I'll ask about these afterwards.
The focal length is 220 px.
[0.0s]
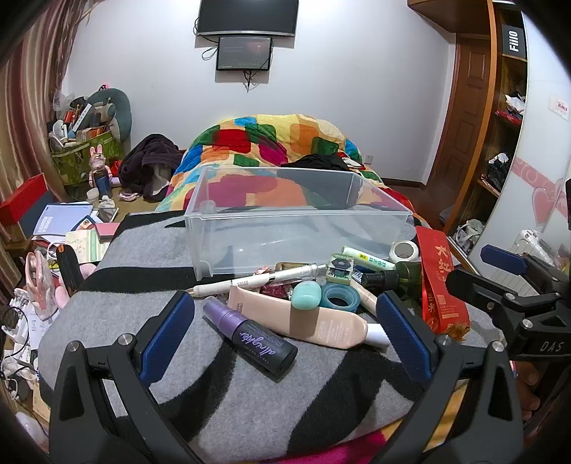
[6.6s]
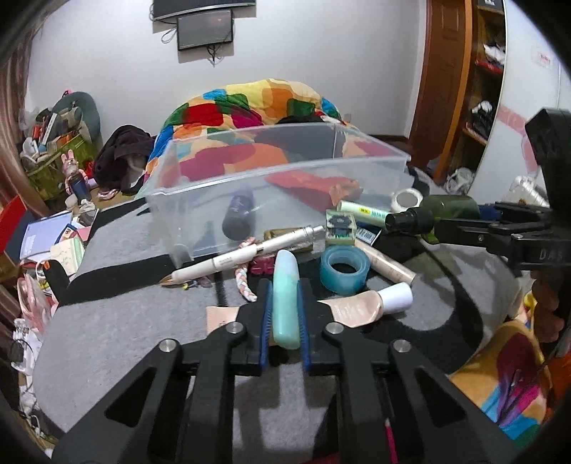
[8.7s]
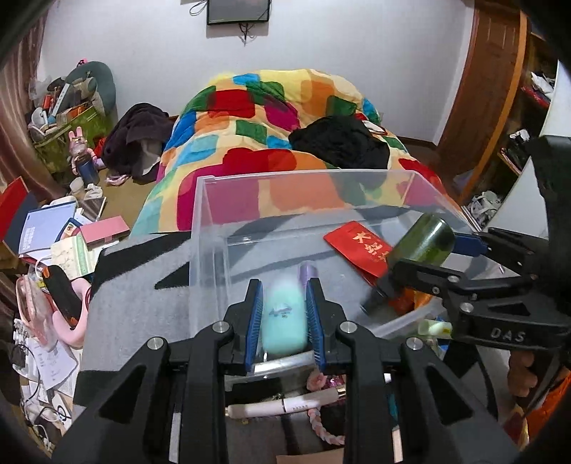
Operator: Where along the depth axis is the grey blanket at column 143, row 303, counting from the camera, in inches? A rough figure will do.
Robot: 6 inches.
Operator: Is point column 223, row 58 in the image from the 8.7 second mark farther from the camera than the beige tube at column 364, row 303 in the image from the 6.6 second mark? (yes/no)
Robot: Yes.
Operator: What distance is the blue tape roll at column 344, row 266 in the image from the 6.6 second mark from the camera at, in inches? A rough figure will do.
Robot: 7 inches.
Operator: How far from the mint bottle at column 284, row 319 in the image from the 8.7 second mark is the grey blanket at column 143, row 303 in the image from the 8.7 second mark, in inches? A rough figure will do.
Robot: 6 inches.
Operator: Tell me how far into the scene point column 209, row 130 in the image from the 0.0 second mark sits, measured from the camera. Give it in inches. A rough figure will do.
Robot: 33 inches.
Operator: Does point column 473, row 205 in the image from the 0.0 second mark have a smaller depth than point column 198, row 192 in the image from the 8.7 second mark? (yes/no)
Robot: No.
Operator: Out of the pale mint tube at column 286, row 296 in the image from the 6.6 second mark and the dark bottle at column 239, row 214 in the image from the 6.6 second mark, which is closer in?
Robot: The pale mint tube.
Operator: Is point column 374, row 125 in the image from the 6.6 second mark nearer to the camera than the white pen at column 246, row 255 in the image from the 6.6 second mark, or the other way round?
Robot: The white pen at column 246, row 255 in the image from the 6.6 second mark.
